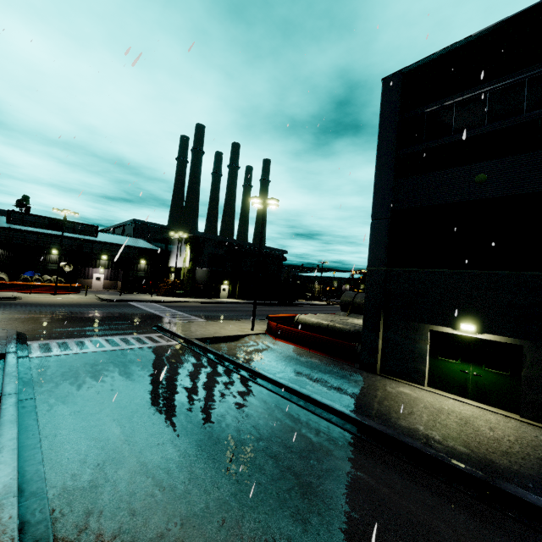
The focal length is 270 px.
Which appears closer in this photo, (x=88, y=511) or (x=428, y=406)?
(x=88, y=511)

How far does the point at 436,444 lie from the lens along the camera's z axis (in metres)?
7.93

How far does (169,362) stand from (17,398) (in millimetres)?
5442

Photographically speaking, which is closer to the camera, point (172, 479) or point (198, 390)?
point (172, 479)

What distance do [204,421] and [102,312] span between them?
20.9 m

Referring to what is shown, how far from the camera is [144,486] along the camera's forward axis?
201 inches

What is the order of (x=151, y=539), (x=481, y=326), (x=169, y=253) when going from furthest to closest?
1. (x=169, y=253)
2. (x=481, y=326)
3. (x=151, y=539)

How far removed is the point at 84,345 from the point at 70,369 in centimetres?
375

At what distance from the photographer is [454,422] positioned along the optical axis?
9.01 metres

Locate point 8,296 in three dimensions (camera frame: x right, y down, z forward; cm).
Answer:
(-2502, 246, 2578)

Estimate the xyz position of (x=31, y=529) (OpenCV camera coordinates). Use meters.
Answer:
(-3.55, 3.84, 4.02)

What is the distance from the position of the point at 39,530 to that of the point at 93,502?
76 centimetres

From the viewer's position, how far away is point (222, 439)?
22.4 feet

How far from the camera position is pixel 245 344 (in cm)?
1736

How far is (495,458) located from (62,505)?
10.2m

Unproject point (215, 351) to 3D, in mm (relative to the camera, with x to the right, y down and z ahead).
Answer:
(-2803, 4087, 13695)

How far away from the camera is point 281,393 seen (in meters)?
9.85

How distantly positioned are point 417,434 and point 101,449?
28.7 feet

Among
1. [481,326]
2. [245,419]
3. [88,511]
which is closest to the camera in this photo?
[88,511]

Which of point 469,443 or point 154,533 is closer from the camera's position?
point 154,533

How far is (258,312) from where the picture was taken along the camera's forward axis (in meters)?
35.3

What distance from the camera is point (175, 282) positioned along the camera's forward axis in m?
42.9

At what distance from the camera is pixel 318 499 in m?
5.21
